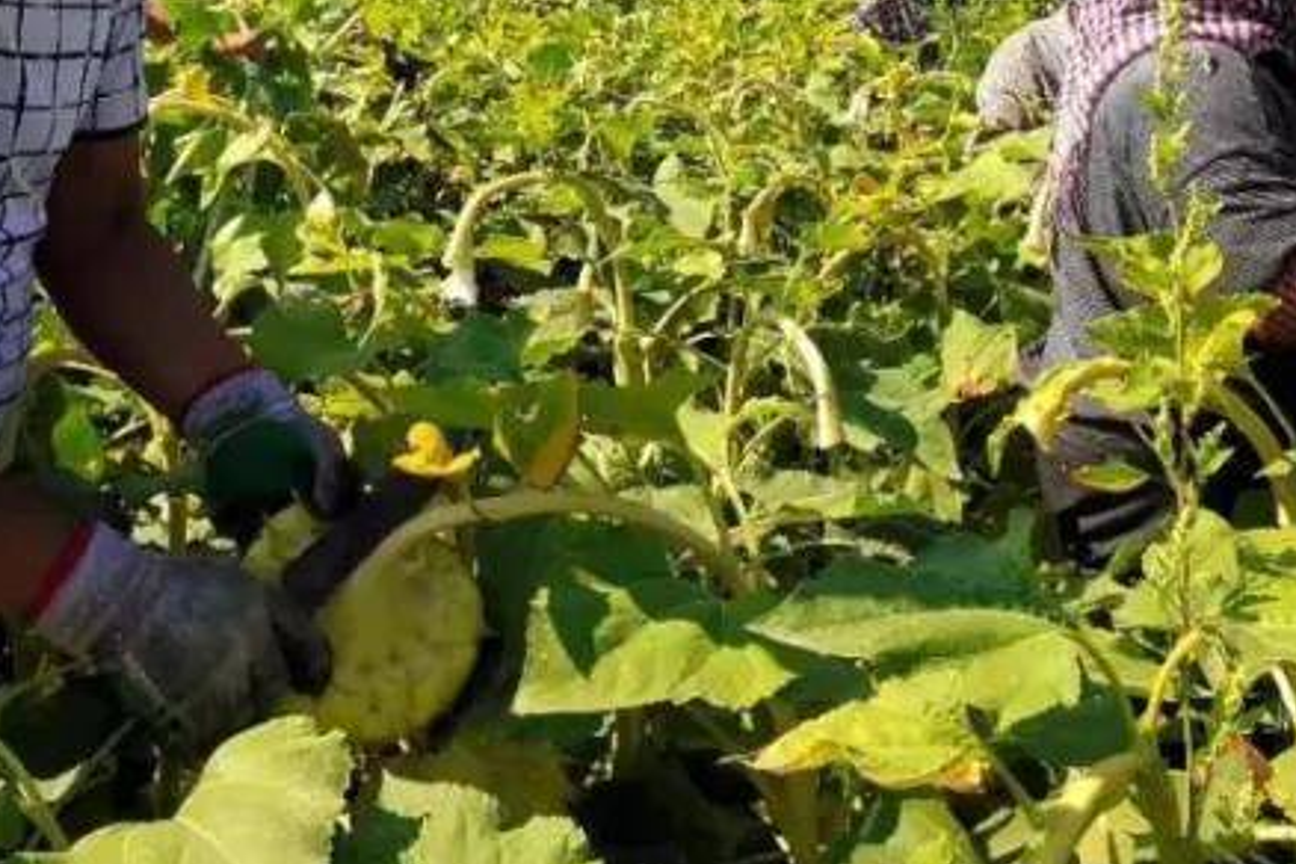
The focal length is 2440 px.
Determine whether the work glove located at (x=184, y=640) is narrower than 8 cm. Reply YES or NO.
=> NO.
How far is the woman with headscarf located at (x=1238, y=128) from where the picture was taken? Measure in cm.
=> Roughly 226.4 cm.
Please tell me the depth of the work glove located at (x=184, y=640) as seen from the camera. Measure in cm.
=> Roughly 139.0 cm.
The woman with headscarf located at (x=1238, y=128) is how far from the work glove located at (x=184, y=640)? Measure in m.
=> Roughly 1.242 m.
